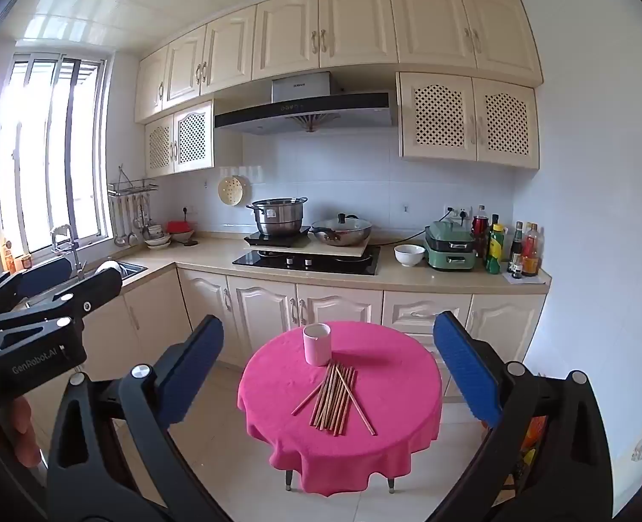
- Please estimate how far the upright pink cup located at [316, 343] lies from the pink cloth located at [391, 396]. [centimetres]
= 25.8
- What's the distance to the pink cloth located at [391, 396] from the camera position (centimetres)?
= 61.1
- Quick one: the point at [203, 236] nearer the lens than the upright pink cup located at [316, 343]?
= no
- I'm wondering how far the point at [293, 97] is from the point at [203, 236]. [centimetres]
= 135.4
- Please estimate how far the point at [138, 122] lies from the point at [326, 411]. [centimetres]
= 213.1
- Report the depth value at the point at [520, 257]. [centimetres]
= 100.6
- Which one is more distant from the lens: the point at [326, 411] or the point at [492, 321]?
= point at [492, 321]
